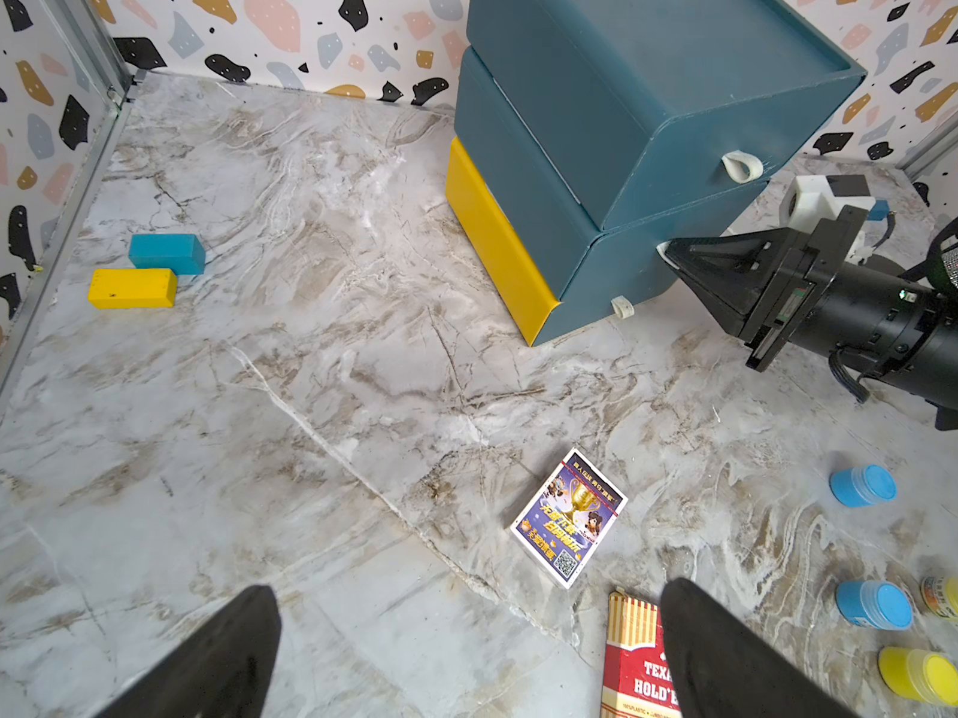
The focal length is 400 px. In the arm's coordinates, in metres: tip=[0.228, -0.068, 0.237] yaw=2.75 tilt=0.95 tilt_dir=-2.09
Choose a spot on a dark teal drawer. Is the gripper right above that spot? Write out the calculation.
Dark teal drawer: at (646, 123)
Where the gripper would land: (415, 591)
Gap right in the picture ≈ 0.094 m
Gap up in the picture ≈ 0.202 m
Picture right, in the arm's axes = (cos(yaw), sin(yaw)) = (cos(2.75), sin(2.75)) = (-0.924, 0.382)
Picture up, in the arm's axes = (-sin(yaw), cos(yaw)) = (-0.382, -0.924)
Move = gap right × picture right + gap up × picture up = 0.094 × (-0.924, 0.382) + 0.202 × (-0.382, -0.924) = (-0.164, -0.151) m
Goal = tip + move = (0.228, -0.068) + (-0.164, -0.151) = (0.064, -0.219) m
Distance to move = √((-0.164)² + (-0.151)²) = 0.223 m
Lined up (within 0.02 m)? 0.223 ≥ 0.02, so no
